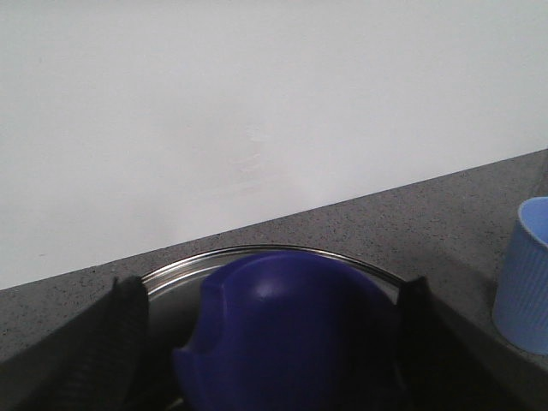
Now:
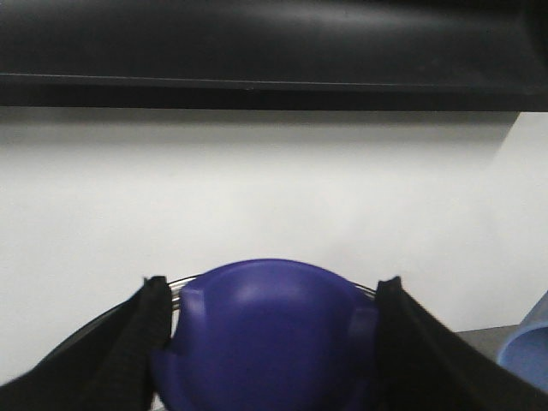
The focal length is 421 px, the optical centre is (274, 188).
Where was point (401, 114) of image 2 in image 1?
out of view
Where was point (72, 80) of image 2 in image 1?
out of view
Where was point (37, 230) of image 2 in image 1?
out of view
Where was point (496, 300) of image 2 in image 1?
[364, 161]
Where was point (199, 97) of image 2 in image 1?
out of view
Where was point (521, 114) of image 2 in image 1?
out of view
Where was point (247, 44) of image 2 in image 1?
out of view
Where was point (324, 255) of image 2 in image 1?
[140, 123]
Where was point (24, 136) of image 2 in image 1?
out of view
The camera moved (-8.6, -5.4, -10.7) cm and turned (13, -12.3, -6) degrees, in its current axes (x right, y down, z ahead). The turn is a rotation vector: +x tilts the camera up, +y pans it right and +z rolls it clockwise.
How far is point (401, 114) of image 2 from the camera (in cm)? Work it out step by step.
Same point in image 1: out of view, so can't triangulate
Depth: about 42.1 cm
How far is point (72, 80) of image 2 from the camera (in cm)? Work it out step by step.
Same point in image 1: out of view, so can't triangulate
Depth: about 28.2 cm
